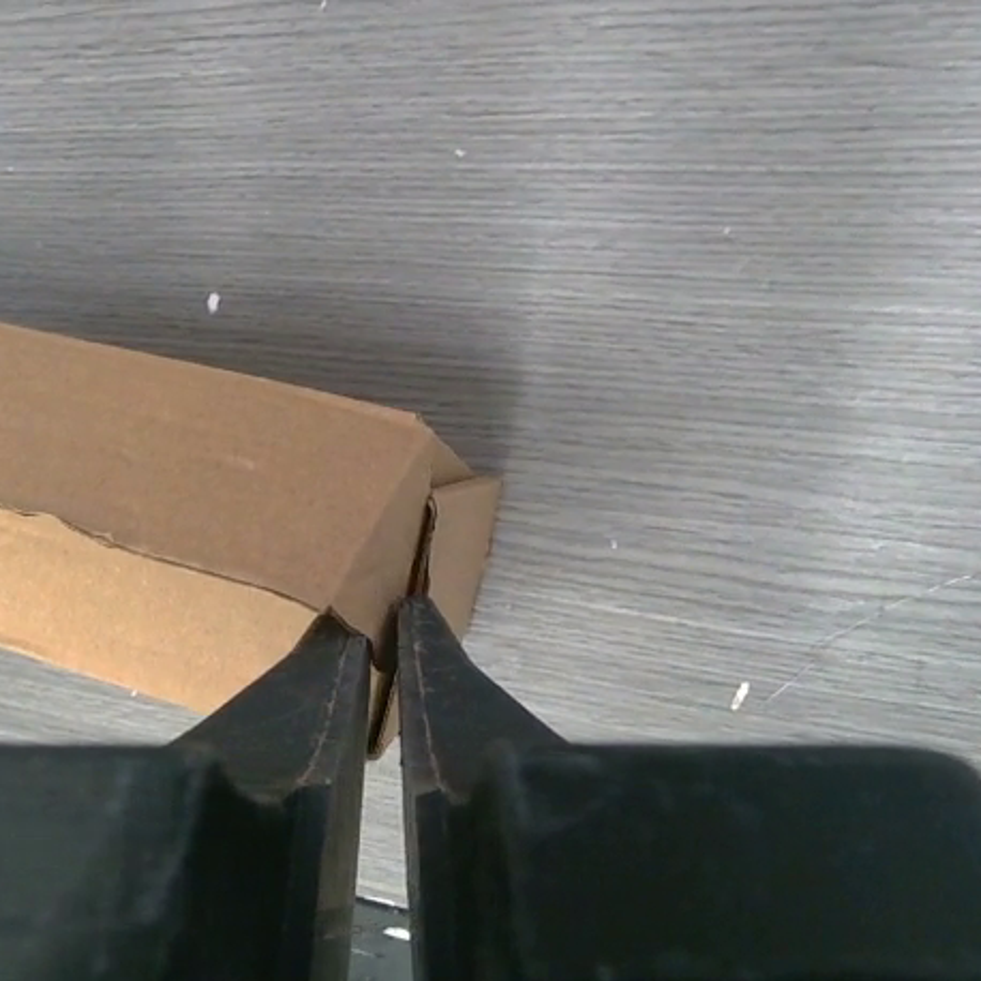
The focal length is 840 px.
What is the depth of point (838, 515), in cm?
21.1
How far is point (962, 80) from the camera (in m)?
0.183
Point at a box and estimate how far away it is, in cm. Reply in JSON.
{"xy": [129, 519], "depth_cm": 13.7}
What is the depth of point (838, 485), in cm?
20.9
